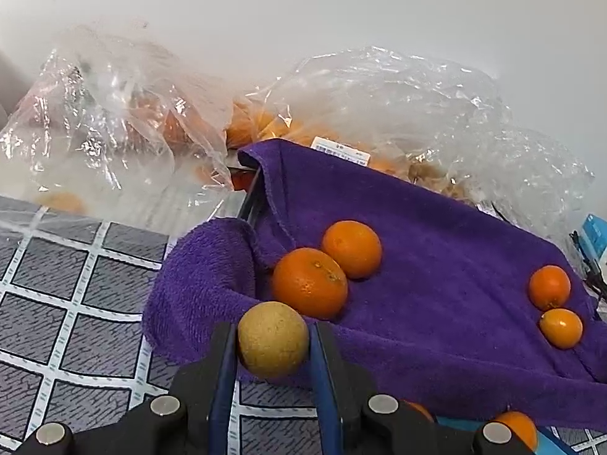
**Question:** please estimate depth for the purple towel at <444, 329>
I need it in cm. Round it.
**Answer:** 22 cm

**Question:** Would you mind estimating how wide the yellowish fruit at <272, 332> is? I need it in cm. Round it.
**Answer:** 2 cm

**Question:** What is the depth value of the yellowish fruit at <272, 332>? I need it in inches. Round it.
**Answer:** 4 in

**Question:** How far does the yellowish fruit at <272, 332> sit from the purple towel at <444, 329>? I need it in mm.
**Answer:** 164 mm

